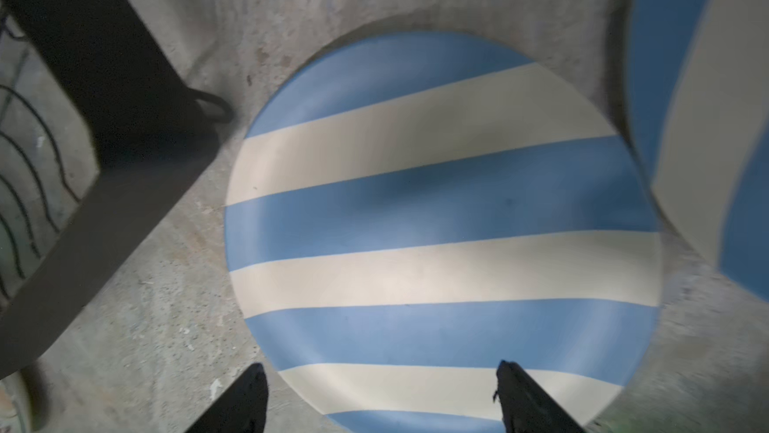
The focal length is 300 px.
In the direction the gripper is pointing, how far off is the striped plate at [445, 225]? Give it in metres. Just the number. 0.062
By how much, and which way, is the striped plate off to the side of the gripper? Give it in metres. right 0.032
